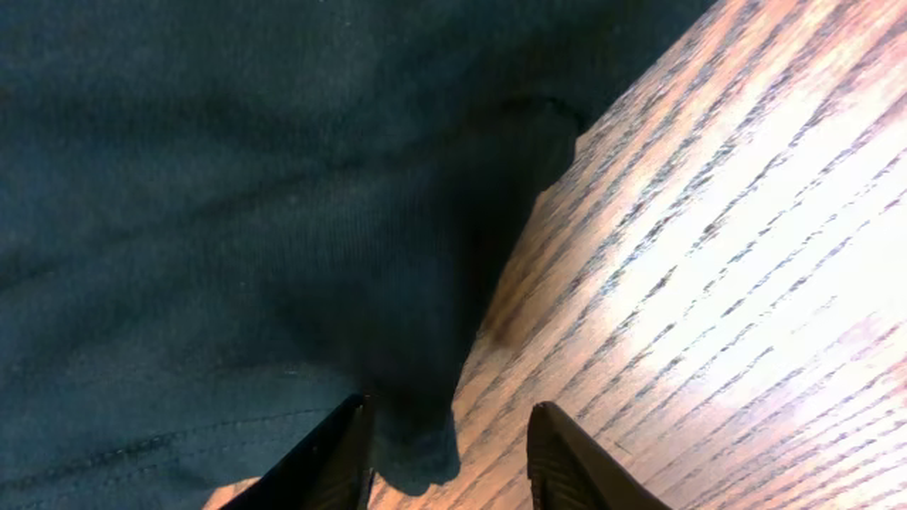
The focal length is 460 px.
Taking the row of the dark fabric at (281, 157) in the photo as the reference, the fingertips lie below it.
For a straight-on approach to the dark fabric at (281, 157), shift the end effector 1.4 in to the left and 1.9 in up.
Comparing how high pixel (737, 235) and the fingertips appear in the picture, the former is higher.
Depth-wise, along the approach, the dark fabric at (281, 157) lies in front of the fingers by 1.0 in.
